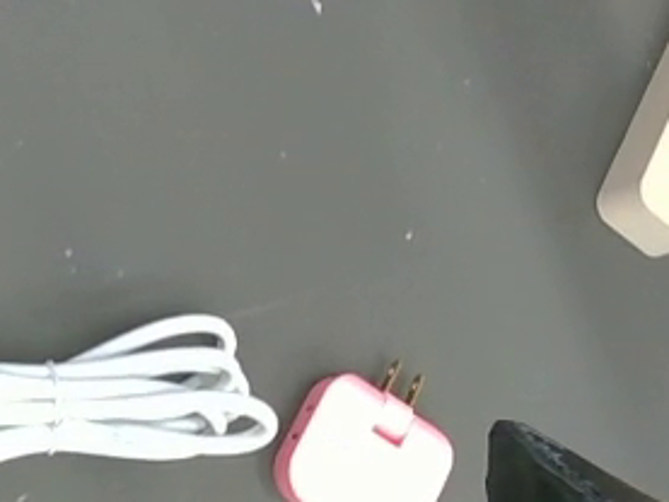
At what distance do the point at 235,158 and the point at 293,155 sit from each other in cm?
2.6

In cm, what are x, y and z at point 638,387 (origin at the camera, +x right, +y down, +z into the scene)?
(14.2, 6.5, 46.0)

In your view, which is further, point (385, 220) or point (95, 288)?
point (385, 220)

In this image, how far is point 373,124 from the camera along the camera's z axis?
1.379 ft

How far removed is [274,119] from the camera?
1.310ft

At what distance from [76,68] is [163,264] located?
0.083 metres

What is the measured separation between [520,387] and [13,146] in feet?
0.792

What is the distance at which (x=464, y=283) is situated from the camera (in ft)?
1.402

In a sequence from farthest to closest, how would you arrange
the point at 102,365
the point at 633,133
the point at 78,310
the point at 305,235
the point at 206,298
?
the point at 633,133, the point at 305,235, the point at 206,298, the point at 78,310, the point at 102,365

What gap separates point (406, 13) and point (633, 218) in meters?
0.141

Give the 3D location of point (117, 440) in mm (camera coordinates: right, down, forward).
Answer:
(-77, 67, 324)

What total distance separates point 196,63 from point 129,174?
0.056 metres

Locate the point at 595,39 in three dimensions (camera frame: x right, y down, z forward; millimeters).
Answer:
(125, -102, 485)

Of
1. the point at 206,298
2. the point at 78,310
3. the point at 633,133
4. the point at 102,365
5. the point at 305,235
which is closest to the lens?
the point at 102,365

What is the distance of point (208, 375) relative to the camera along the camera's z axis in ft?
1.142

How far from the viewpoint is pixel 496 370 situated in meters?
0.426

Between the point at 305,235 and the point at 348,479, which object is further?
the point at 305,235

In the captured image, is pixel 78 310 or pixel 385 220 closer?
pixel 78 310

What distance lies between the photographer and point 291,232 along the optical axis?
1.291 feet

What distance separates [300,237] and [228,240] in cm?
3.2

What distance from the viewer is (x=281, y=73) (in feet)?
1.328

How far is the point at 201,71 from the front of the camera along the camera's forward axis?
0.389m

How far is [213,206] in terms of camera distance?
380 mm
